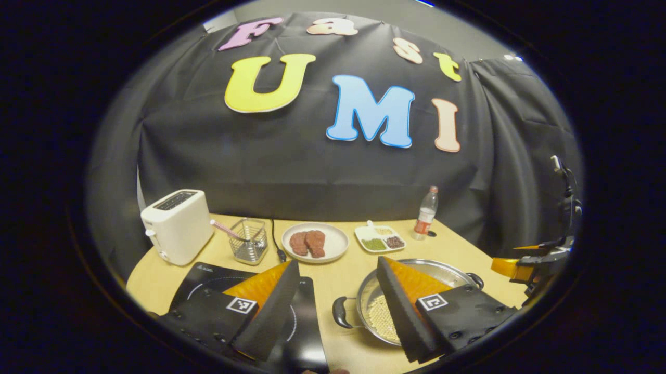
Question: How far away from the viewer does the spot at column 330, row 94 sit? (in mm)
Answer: Roughly 518mm.

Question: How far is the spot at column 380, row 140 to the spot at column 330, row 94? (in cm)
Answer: Straight line: 27.3cm.

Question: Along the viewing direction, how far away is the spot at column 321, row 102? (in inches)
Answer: About 20.5in from the camera.

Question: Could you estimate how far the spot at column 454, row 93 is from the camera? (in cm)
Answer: Roughly 59.4cm from the viewpoint.

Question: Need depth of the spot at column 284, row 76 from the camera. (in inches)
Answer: I'd estimate 18.4in.

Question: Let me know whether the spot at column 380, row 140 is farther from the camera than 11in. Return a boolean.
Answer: true

